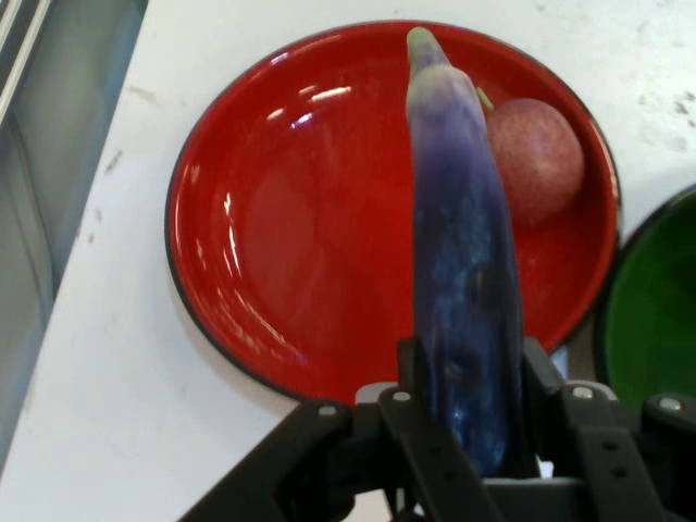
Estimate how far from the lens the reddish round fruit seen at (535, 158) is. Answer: Approximately 33.1 centimeters
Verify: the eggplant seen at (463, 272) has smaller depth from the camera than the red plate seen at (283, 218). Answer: Yes
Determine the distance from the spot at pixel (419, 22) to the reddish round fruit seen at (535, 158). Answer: Approximately 12.8 centimeters
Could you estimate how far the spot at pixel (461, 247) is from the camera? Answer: Approximately 16.0 centimeters
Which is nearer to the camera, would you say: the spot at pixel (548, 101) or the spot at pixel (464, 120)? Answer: The spot at pixel (464, 120)
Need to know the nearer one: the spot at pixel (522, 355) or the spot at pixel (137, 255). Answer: The spot at pixel (522, 355)
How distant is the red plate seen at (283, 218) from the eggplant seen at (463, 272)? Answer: Approximately 24.5 centimeters
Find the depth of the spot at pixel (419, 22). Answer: Approximately 40.2 centimeters
